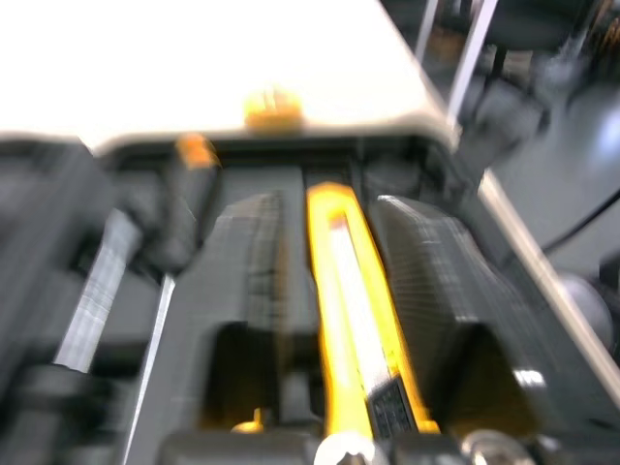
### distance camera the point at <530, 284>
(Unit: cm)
14.6 centimeters

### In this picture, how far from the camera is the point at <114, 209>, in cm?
17.9 centimeters

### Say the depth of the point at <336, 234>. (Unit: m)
0.159 meters

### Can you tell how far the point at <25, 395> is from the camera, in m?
0.111 meters

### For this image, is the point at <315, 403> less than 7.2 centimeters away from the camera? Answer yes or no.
No

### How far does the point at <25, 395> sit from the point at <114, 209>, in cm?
9.0 centimeters

